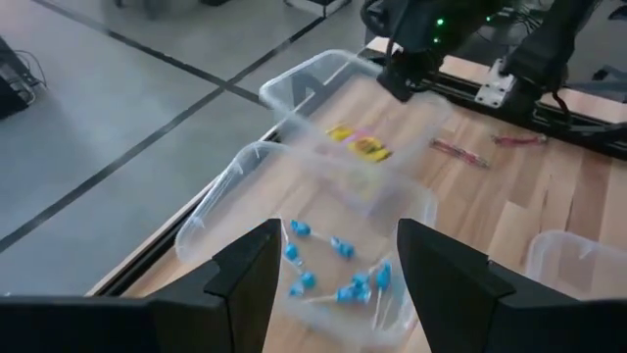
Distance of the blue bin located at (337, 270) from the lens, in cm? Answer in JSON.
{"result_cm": 46.9}

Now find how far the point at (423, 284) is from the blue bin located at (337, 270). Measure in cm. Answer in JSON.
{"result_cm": 39.6}

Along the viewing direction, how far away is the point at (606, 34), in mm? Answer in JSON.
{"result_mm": 2093}

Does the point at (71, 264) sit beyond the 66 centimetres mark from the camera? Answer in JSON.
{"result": true}

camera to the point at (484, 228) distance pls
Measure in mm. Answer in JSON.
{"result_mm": 502}

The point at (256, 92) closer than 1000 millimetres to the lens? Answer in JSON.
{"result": false}

